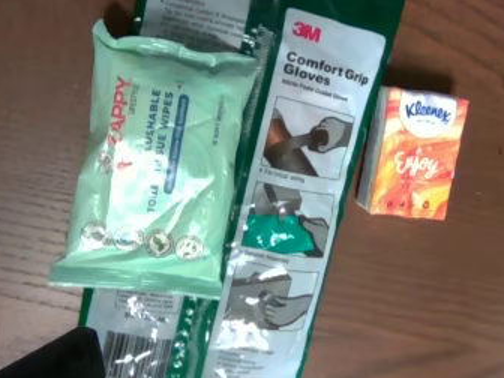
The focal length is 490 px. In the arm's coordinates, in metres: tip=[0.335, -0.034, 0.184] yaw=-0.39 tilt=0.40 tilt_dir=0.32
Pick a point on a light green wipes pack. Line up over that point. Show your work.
Light green wipes pack: pixel (155, 155)
Spot straight below the gripper: (211, 191)
Offset right in the picture ≈ -0.025 m
Offset up in the picture ≈ 0.020 m
Picture right, in the arm's axes = (cos(yaw), sin(yaw)) = (cos(-0.39), sin(-0.39)) = (0.925, -0.380)
Picture up, in the arm's axes = (-sin(yaw), cos(yaw)) = (0.380, 0.925)
Move = offset right · picture right + offset up · picture up = -0.025 · (0.925, -0.380) + 0.020 · (0.380, 0.925) = (-0.016, 0.028) m
Target = tip + move = (0.335, -0.034) + (-0.016, 0.028) = (0.319, -0.006) m
Length of the move = √((-0.016)² + 0.028²) = 0.032 m
Lined up before moving (within 0.02 m)? 0.032 ≥ 0.02, so no
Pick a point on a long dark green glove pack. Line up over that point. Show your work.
Long dark green glove pack: pixel (290, 95)
Spot straight below the gripper: (211, 191)
Offset right in the picture ≈ 0.045 m
Offset up in the picture ≈ 0.048 m
Picture right, in the arm's axes = (cos(yaw), sin(yaw)) = (cos(-0.39), sin(-0.39)) = (0.925, -0.380)
Picture up, in the arm's axes = (-sin(yaw), cos(yaw)) = (0.380, 0.925)
Move = offset right · picture right + offset up · picture up = 0.045 · (0.925, -0.380) + 0.048 · (0.380, 0.925) = (0.060, 0.027) m
Target = tip + move = (0.335, -0.034) + (0.060, 0.027) = (0.395, -0.007) m
Length of the move = √(0.060² + 0.027²) = 0.066 m
Lined up before moving (within 0.02 m)? 0.066 ≥ 0.02, so no
